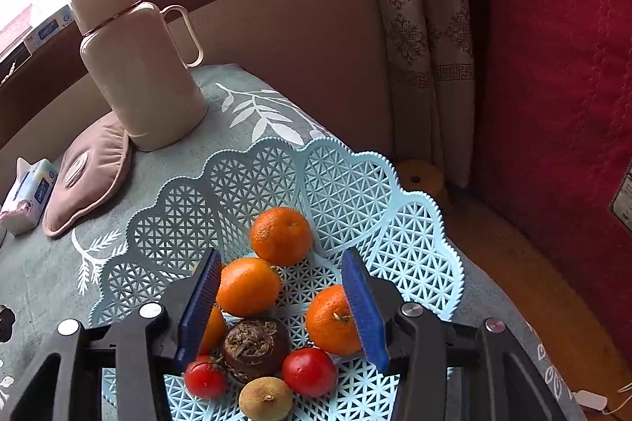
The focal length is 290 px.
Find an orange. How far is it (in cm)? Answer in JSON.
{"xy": [280, 233], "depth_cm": 17.8}
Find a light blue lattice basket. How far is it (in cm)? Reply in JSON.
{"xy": [351, 197], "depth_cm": 18.6}
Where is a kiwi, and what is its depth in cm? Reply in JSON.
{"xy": [264, 398], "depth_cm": 11.5}
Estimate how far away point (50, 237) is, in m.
0.306
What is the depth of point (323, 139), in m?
0.189
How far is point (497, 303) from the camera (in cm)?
13.1
